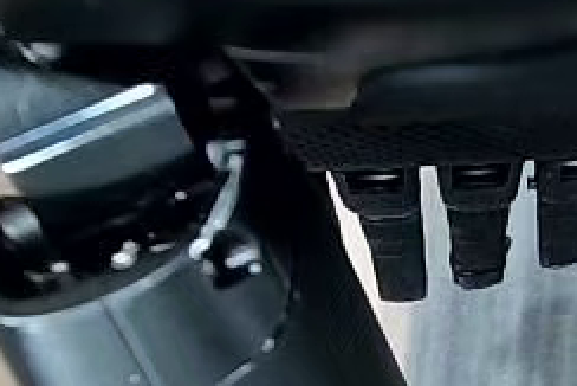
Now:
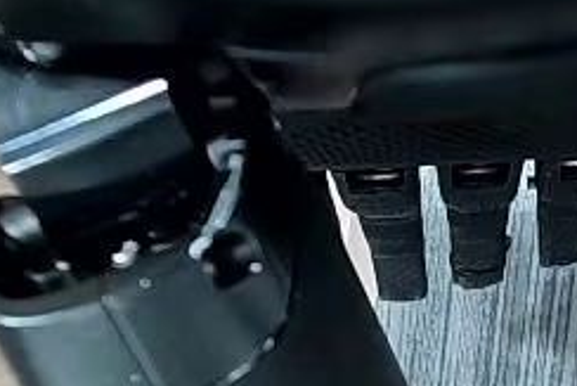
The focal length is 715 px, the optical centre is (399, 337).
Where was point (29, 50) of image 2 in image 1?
on the gripper
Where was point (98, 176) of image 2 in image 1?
on the gripper
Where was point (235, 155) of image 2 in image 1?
on the gripper
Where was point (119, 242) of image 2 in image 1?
on the gripper
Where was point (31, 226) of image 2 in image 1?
on the gripper
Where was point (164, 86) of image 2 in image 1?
on the gripper
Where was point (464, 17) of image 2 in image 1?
on the gripper
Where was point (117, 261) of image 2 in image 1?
on the gripper
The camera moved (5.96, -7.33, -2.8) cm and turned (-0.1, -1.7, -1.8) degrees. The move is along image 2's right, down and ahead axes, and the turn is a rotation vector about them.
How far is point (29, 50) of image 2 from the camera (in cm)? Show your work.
Match in image 1: it moves with the camera, so can't triangulate
Depth ≈ 6.1 cm
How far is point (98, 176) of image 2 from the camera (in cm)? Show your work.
Match in image 1: it moves with the camera, so can't triangulate
Depth ≈ 6.6 cm
